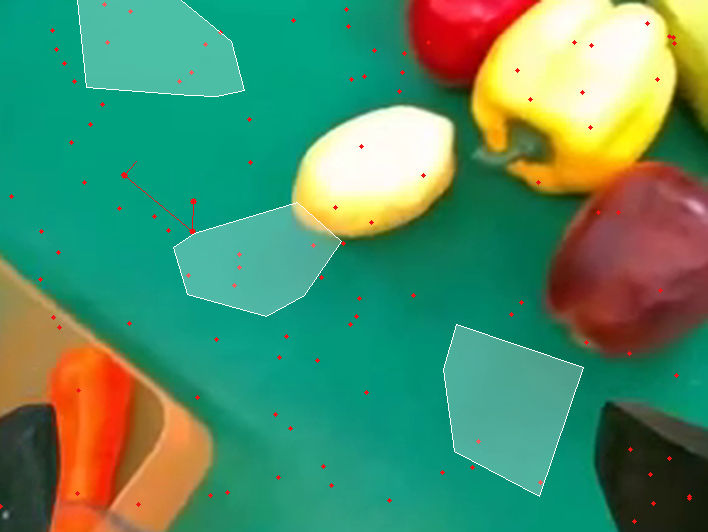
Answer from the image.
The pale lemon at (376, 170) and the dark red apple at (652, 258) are 13 centimeters apart.
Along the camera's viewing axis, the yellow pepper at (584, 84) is 34 centimeters out.
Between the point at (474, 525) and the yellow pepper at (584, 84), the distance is 19 centimeters.
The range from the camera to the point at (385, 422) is 38 centimeters.
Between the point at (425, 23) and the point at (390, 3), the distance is 9 centimeters.
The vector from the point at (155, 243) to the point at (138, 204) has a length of 3 centimeters.
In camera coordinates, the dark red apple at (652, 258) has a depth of 31 centimeters.
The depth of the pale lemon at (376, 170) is 37 centimeters.
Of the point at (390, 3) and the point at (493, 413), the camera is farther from the point at (390, 3).
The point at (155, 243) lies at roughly 45 centimeters from the camera.
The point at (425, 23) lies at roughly 40 centimeters from the camera.
